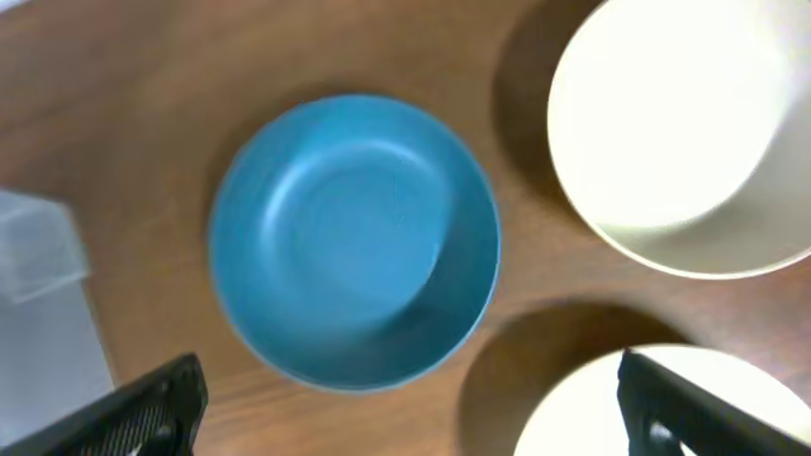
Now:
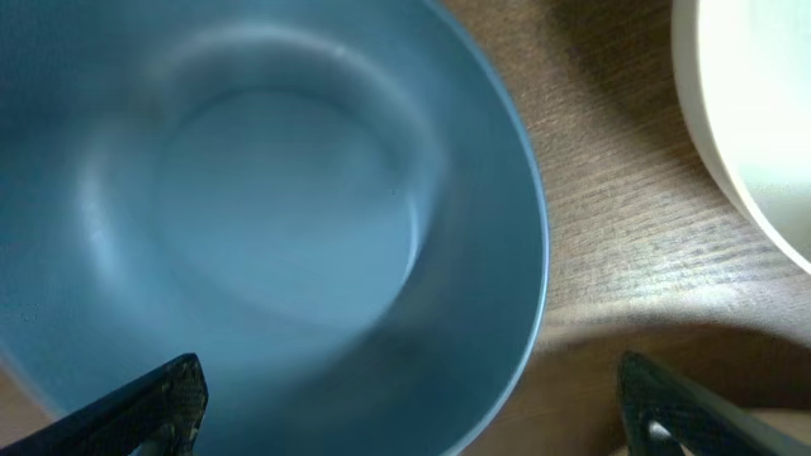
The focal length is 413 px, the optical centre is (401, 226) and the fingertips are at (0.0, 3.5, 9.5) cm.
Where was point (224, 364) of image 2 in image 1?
[325, 325]
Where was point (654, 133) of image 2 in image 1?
[537, 183]
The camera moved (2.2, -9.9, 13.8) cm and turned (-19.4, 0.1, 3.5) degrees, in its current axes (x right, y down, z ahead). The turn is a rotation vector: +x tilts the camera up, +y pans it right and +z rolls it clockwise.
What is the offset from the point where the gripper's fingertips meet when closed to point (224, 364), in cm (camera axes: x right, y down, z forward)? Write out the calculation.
In image 1: (325, 325)
Lens distortion: small
Without the rotation = (325, 325) rotated by (19.4, -0.1, -3.5) degrees = (328, 188)
Shift in y = 188 - 364 = -176 px
Pixels from centre = 188 - 226 = -38 px
Depth = (focal length * move down - pixels from centre * move ahead) / shift = (413 * (-9.9) - (-38) * 13.8) / (-176) = (-4088.7 - (-524.4)) / (-176) = -3564.3 / (-176) = 20.3 cm
Right of the camera = (x - centre x) * depth / focal length = (224 - 401) * 20.3 / 413 = -8.7 cm
Down from the camera = (y - centre y) * depth / focal length = (364 - 226) * 20.3 / 413 = 6.8 cm
From the fingertips = (right, down, depth) - fingertips = (-8.7, 6.8, 20.3) - (0.0, 3.5, 9.5) = (-8.7, 3.3, 10.8) cm
Between the fingers? no
